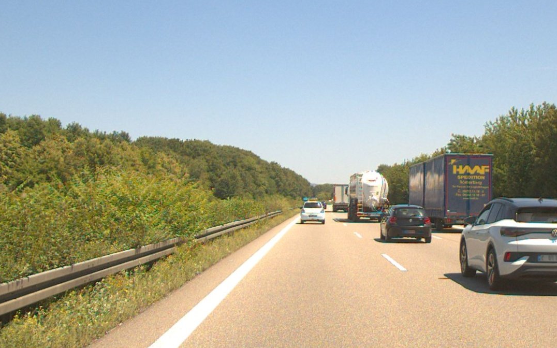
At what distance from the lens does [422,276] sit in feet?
56.5

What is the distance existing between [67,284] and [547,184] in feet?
177

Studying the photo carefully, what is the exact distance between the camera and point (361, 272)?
18.3 metres

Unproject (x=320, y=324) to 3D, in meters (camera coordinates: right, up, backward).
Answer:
(0.53, -1.80, -10.41)

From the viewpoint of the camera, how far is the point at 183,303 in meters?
12.6

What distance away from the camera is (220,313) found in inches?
451

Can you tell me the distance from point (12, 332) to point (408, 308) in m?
5.98

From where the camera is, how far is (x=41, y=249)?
31.4 feet

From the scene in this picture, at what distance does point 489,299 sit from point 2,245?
751cm

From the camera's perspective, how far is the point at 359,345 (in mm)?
8925

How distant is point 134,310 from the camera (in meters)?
11.3

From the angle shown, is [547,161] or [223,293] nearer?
[223,293]

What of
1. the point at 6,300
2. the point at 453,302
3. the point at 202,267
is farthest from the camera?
the point at 202,267

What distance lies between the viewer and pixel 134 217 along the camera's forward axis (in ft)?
51.3

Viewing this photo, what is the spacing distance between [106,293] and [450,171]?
1300 inches

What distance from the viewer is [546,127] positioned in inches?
2451

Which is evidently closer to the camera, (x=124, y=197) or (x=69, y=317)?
(x=69, y=317)

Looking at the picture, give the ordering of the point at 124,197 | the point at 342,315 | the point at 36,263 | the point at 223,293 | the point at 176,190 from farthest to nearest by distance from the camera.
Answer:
the point at 176,190, the point at 124,197, the point at 223,293, the point at 342,315, the point at 36,263

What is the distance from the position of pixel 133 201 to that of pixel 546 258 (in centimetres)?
746

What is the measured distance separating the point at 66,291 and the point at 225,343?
2.35 metres

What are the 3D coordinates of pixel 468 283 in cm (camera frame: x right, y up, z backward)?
(366, -200, -1589)

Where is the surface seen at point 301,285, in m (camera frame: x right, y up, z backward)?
(0.42, -1.94, -15.19)

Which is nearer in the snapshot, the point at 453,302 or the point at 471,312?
the point at 471,312
